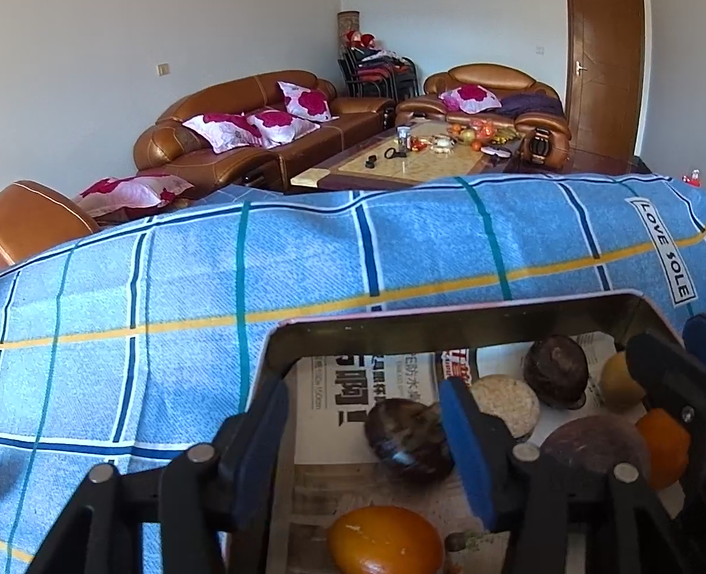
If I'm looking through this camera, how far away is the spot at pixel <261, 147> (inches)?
80.1
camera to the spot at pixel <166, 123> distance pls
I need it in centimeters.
193.8
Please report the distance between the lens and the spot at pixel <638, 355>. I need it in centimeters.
8.9
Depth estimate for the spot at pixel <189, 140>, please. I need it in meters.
1.917
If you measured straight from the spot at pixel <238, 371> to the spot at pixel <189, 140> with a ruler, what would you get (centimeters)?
219.6
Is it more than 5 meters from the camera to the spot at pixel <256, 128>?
no
